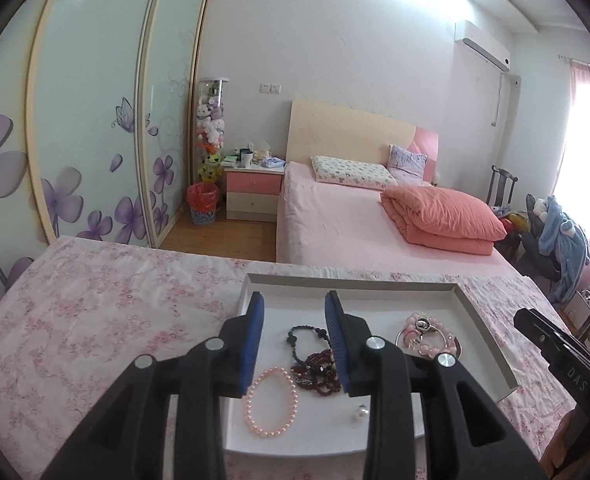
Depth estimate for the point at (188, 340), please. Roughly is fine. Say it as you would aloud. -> Twenty-three centimetres.
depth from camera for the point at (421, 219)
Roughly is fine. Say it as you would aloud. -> One hundred two centimetres.
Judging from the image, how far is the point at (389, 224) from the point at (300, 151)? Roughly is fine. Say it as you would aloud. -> One hundred eight centimetres.
